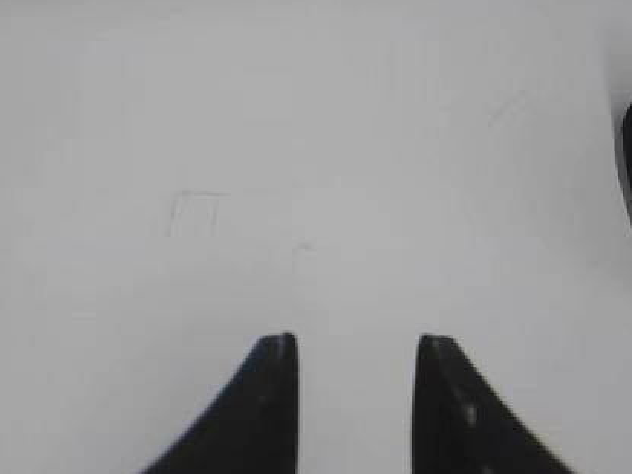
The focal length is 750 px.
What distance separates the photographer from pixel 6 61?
18.43 inches

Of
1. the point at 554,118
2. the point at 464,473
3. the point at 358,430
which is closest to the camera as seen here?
the point at 464,473

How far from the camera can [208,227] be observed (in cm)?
39.3

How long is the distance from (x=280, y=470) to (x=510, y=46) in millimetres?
446

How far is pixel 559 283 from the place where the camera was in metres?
0.381

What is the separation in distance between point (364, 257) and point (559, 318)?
0.328ft

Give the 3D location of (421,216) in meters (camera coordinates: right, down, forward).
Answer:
(0.057, -0.011, 0.402)

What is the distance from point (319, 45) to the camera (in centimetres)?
49.0

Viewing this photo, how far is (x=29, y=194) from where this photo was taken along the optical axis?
402 millimetres

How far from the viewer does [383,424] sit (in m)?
0.325

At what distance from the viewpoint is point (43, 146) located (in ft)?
1.393

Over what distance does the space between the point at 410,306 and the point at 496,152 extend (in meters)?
0.123

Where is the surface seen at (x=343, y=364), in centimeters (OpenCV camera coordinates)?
(1.3, 5.8, 34.3)

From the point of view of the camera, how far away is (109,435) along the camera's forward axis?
323mm

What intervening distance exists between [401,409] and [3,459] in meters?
0.163

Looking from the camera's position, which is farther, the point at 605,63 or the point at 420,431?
the point at 605,63

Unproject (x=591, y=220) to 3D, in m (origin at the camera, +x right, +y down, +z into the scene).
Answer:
(0.151, -0.009, 0.406)

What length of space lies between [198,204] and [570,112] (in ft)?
0.769

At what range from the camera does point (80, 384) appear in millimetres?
336

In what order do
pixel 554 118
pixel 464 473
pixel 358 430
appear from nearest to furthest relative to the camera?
pixel 464 473, pixel 358 430, pixel 554 118

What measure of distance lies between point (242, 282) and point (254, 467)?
11.43 inches

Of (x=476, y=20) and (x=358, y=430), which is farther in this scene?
(x=476, y=20)

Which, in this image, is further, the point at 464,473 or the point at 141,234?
the point at 141,234
